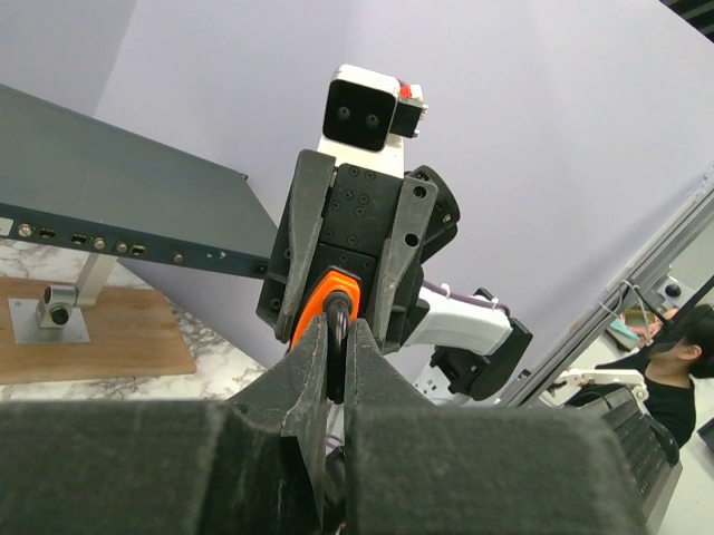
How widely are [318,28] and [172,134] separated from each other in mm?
355

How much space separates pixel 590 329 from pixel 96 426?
35.96 inches

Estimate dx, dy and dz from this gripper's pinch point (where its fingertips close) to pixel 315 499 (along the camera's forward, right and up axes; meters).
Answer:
(-0.075, -0.001, -0.020)

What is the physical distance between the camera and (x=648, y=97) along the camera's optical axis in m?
0.716

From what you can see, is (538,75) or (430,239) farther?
(538,75)

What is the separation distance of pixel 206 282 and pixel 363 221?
0.774 m

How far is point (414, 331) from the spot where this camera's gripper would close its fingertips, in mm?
278

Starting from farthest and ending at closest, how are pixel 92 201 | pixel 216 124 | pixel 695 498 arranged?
pixel 695 498 > pixel 216 124 > pixel 92 201

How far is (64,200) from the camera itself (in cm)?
46.5

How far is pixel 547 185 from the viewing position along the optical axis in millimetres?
782

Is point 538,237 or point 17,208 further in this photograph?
point 538,237

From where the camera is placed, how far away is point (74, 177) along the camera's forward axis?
20.05 inches

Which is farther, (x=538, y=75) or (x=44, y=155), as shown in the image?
(x=538, y=75)

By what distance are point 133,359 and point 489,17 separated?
2.727 feet

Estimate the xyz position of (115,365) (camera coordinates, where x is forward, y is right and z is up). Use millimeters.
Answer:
(708, -400, -151)

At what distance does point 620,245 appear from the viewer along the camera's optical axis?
2.591 feet

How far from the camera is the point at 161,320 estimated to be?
0.854 m

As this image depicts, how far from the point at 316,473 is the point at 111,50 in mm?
989

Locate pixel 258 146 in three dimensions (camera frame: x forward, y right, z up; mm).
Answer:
(849, -198, 246)

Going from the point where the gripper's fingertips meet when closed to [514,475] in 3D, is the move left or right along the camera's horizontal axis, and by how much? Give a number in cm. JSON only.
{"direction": "right", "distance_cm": 1.7}

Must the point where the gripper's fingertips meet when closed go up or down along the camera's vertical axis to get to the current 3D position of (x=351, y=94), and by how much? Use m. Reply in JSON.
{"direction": "up", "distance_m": 0.125}

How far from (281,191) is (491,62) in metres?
0.446

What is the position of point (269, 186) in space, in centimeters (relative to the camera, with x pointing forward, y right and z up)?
(86.8, -18.0, 17.1)

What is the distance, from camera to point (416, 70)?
0.763m

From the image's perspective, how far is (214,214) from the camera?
650 millimetres

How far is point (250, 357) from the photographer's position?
0.941 m

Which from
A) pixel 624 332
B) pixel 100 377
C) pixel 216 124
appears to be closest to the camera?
pixel 100 377
